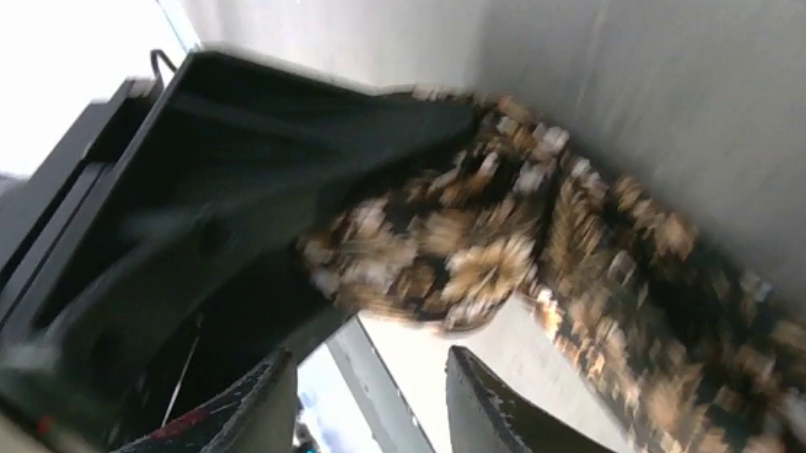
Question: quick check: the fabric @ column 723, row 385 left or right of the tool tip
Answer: right

